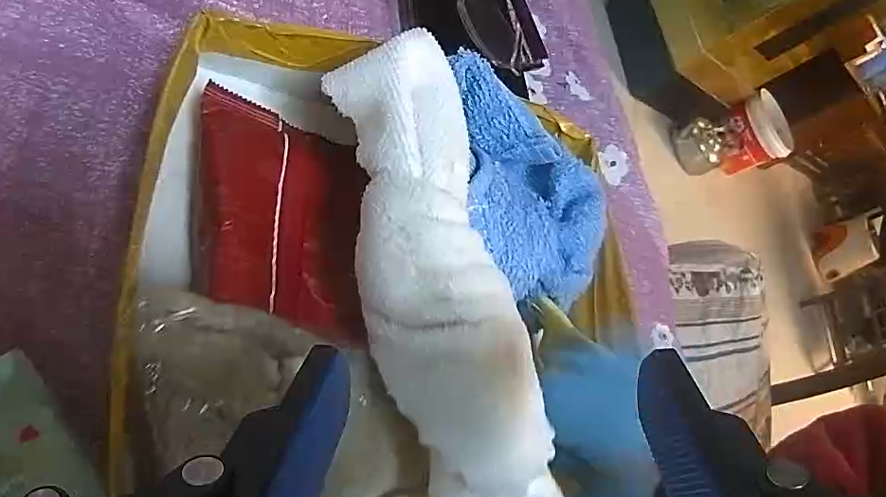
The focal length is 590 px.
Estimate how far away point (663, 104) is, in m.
2.23
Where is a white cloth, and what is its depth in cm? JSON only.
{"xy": [448, 337], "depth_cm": 15.1}
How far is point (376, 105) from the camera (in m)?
0.17
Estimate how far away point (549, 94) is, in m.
0.34
